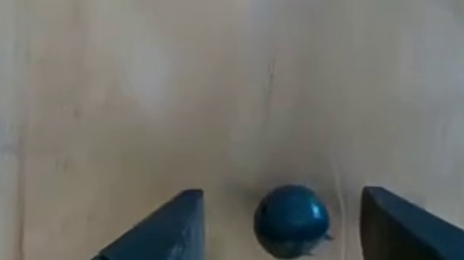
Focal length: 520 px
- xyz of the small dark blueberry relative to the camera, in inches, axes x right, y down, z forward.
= 0.4, 0.8, 4.2
